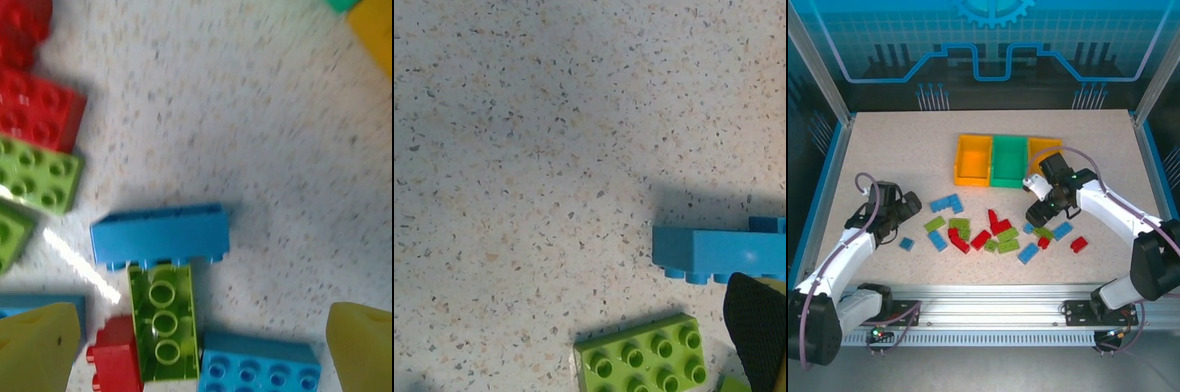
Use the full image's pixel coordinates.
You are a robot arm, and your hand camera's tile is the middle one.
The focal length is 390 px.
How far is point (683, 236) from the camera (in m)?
0.177
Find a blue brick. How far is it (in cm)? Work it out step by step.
Position in the image: (726, 253)
Endpoints: (724, 283), (727, 231)
Size in the image = sqrt((727 - 724)^2 + (283 - 231)^2) = 52 px
Real size: about 2.4 cm
Depth = focal length * real size / size in the image = 390 * 2.4 / 52 = 18.0 cm
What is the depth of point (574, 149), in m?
0.194
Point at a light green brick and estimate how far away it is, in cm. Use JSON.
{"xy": [641, 358], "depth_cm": 17.6}
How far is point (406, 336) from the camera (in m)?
0.160
